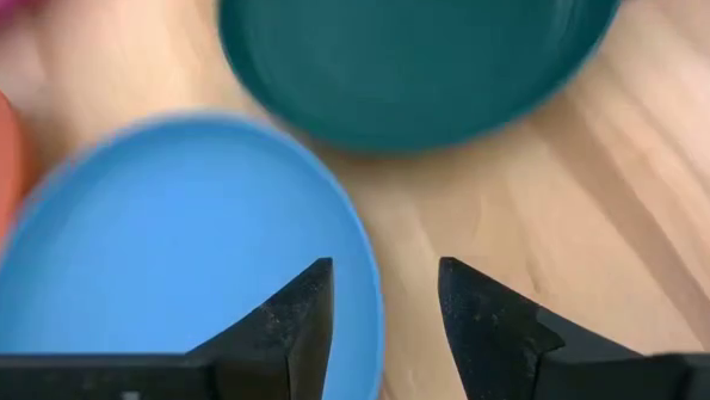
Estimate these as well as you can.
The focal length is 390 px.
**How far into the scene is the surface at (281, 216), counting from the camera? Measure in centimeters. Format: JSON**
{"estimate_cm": 19.6}

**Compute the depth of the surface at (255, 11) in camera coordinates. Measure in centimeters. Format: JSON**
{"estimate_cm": 22.7}

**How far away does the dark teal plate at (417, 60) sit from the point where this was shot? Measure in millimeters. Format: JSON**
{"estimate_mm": 206}

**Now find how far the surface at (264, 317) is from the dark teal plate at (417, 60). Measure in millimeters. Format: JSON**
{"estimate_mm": 173}

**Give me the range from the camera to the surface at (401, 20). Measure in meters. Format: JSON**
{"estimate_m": 0.214}

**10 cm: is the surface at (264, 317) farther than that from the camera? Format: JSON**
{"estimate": false}

